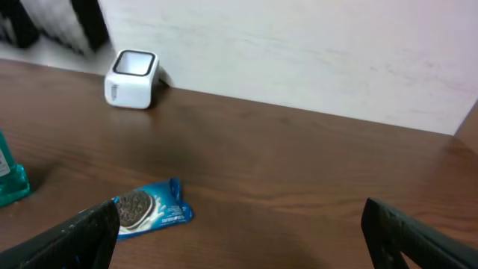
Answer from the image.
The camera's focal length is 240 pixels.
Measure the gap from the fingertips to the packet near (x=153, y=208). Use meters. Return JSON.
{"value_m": 0.188}
